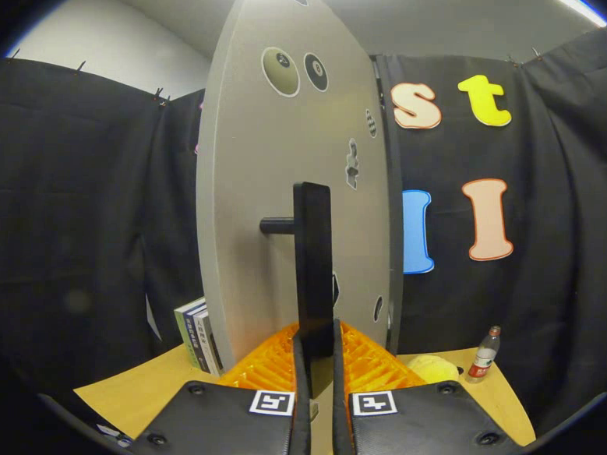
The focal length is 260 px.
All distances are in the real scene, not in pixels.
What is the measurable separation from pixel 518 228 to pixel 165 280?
1458mm

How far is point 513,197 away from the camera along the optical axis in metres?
0.72

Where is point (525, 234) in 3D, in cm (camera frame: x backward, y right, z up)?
(-69.7, 83.5, -3.9)

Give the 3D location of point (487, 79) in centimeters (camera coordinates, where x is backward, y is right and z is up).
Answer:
(-70.9, 78.8, 75.4)

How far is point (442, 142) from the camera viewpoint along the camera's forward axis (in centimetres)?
79.5

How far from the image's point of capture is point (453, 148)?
784mm

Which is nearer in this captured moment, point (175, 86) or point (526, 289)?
point (526, 289)

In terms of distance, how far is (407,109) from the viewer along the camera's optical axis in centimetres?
83.0

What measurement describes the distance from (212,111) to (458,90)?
109.5cm

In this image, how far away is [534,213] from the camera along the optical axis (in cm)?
68.1

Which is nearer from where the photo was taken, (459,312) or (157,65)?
(459,312)

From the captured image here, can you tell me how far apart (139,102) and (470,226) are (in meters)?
1.53

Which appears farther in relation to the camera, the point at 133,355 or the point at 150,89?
the point at 150,89

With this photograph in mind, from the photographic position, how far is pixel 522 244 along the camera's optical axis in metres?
0.70

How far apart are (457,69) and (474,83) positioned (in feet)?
0.36

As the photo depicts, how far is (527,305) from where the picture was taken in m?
0.68

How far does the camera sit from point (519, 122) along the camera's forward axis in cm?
68.5
